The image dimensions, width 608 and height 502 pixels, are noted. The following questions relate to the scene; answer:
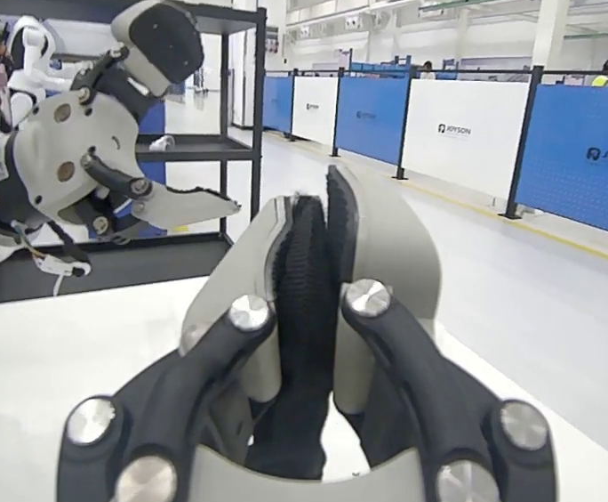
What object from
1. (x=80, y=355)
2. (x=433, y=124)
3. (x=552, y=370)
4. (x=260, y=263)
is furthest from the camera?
(x=433, y=124)

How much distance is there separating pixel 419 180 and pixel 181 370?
14.025 feet

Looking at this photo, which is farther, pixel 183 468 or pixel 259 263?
pixel 259 263

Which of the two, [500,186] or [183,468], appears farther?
[500,186]

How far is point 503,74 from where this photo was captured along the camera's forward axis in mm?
3239

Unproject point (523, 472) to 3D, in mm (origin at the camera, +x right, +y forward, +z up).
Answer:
(34, 66, -35)

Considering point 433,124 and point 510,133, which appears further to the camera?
point 433,124

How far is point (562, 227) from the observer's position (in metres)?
3.035

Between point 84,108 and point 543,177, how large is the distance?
3.423 meters

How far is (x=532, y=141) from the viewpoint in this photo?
3067 mm

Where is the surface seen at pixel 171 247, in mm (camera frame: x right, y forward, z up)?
(-416, 1350, 3)

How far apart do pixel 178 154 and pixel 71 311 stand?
51.6 cm

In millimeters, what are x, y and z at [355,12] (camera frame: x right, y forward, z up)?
(584, 4721, 2783)

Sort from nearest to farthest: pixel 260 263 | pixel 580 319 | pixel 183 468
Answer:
pixel 183 468
pixel 260 263
pixel 580 319

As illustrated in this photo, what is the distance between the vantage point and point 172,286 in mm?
700

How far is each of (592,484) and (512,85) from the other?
3463mm

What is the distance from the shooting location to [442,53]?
4.845 m

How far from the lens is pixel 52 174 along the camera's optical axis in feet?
0.731

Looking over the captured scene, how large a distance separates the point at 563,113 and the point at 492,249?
4.006ft

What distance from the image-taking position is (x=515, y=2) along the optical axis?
434.3 centimetres

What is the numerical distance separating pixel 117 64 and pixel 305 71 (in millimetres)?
5009

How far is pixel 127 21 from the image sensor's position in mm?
221

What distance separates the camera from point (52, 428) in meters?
0.418
